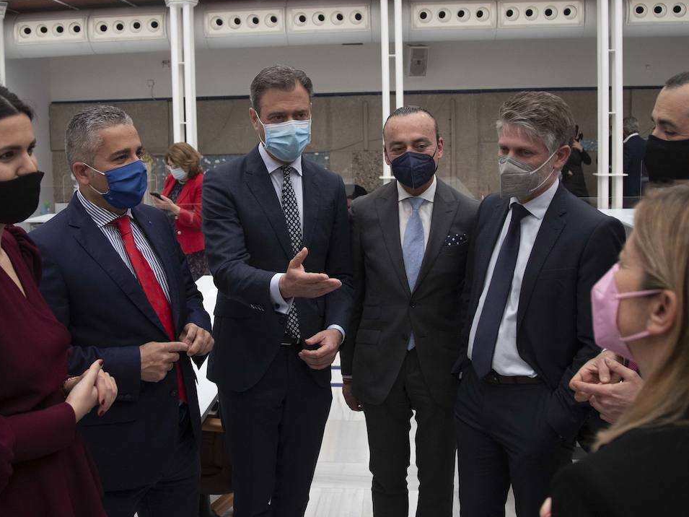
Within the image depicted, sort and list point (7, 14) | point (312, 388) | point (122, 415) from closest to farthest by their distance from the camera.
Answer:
point (122, 415)
point (312, 388)
point (7, 14)

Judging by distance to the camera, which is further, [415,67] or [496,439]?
[415,67]

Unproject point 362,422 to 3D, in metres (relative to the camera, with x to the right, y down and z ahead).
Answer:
(0.14, 1.25, 5.54)

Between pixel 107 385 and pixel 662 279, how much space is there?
153cm

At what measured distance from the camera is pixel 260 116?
9.55ft

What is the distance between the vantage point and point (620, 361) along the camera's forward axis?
2367 millimetres

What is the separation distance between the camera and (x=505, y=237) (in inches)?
106

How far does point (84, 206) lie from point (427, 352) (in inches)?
55.8

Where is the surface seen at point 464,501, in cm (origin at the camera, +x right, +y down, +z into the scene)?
(46, 92, 275)

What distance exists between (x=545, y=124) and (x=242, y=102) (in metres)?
11.5

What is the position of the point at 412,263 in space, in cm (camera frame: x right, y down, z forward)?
(28, 2, 300)

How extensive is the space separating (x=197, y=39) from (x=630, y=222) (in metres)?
8.58

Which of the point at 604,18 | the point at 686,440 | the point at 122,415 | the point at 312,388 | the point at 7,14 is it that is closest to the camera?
the point at 686,440

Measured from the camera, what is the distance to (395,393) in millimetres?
2974

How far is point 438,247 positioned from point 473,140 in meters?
10.6

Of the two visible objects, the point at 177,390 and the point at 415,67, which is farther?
the point at 415,67

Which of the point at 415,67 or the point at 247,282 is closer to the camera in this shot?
the point at 247,282

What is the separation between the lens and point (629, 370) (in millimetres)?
2118

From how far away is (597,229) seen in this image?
8.19 ft

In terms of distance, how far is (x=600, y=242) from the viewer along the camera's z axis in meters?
2.48

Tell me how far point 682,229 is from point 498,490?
183cm

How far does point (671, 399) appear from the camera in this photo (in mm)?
1085

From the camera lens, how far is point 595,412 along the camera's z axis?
111 inches
